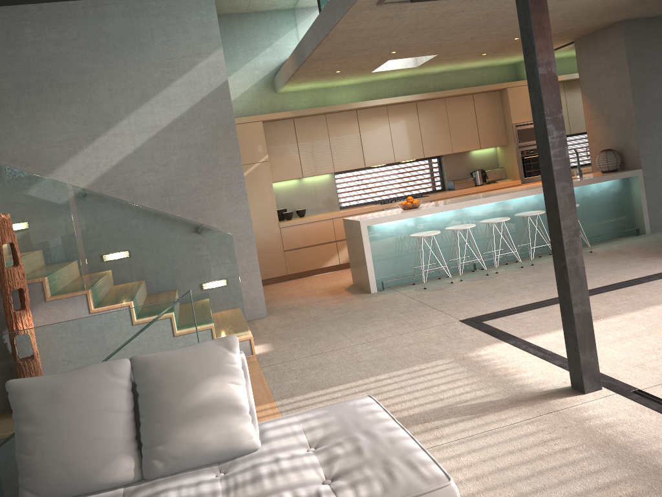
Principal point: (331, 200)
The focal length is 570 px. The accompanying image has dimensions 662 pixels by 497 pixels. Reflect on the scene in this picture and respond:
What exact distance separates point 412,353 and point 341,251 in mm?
4468

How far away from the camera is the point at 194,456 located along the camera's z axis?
2.35 metres

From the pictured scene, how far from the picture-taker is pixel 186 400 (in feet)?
7.83

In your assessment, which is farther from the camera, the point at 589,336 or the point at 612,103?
the point at 612,103

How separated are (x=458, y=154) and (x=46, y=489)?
346 inches

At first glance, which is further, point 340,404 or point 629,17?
point 629,17

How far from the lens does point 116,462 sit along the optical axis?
230cm

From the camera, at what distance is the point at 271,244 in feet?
28.6

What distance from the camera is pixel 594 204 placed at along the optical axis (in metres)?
7.90

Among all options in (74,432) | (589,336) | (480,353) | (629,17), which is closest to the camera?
(74,432)

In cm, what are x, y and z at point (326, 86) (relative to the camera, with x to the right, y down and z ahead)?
(-8, -187, 939)

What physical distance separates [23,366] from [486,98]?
27.9 feet

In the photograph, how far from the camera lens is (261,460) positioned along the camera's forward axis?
2344 millimetres

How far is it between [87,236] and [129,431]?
294 centimetres

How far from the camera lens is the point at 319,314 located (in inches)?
250

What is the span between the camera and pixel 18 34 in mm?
6007

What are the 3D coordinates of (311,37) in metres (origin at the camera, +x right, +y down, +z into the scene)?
(-0.23, -1.86, 6.53)

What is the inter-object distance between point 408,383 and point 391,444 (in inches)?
67.7

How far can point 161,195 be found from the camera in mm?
6362

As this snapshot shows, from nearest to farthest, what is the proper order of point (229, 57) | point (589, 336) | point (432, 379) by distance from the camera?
1. point (589, 336)
2. point (432, 379)
3. point (229, 57)

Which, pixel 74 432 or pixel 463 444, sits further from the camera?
pixel 463 444

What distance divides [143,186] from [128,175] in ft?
0.64

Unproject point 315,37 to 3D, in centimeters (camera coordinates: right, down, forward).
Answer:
(-17, -181, 633)
